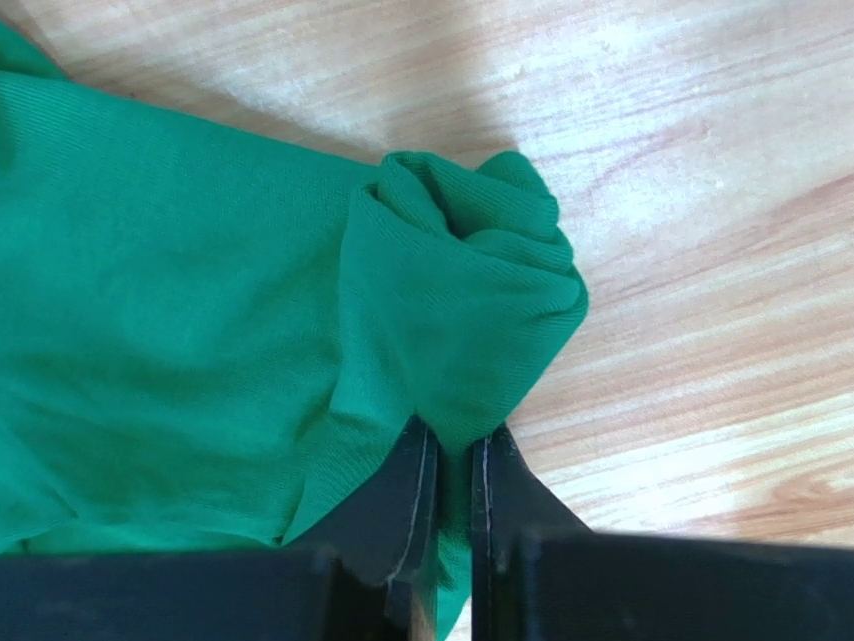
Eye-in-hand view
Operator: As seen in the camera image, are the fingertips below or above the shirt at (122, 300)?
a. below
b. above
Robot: a.
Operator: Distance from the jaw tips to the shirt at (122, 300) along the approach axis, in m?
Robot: 0.027 metres
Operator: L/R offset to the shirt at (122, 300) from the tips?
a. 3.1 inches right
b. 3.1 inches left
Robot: b.
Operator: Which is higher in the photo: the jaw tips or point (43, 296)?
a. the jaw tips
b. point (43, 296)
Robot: b.
